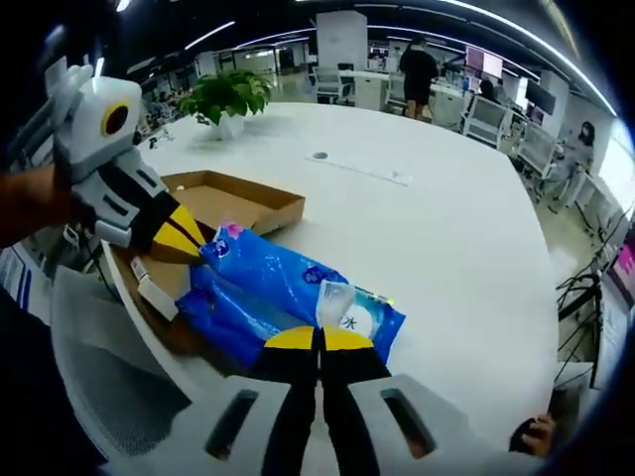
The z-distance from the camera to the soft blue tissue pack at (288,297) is 123 millimeters.
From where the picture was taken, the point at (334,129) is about 707 millimeters away.
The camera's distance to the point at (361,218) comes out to 386 millimeters.
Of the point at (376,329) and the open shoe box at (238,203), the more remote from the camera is the open shoe box at (238,203).
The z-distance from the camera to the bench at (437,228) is 358 millimeters.
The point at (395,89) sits 2335 millimeters from the camera.
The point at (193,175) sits 434 millimeters from the camera.
